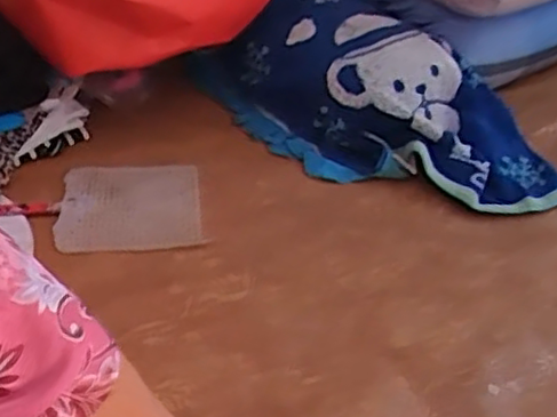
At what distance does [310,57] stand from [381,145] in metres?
0.134

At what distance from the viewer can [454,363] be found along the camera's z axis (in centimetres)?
62.0

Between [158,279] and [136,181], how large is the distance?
5.61 inches

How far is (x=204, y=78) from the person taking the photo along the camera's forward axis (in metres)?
0.933

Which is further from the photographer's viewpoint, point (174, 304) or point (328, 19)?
point (328, 19)

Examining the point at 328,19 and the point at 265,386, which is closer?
the point at 265,386

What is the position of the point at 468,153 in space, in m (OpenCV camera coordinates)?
(0.198, -0.056, 0.811)

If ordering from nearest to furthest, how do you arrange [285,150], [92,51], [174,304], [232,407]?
[232,407]
[174,304]
[92,51]
[285,150]

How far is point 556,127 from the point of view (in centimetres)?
89.4

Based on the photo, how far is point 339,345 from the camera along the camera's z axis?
62.6cm

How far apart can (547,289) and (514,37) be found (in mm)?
368

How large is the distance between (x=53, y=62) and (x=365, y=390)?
0.454m

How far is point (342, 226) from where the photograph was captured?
2.412ft

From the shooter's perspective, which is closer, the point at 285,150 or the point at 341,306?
the point at 341,306

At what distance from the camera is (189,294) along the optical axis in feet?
2.158

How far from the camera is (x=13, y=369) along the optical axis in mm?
324

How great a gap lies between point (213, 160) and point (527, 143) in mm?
348

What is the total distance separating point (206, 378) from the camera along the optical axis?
60.0 cm

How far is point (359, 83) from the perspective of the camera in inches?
31.51

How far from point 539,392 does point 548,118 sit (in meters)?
0.399

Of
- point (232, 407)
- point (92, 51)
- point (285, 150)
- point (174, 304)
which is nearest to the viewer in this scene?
point (232, 407)

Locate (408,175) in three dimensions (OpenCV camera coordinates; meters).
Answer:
(0.137, -0.034, 0.812)

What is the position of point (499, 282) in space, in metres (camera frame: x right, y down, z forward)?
(0.202, 0.069, 0.702)
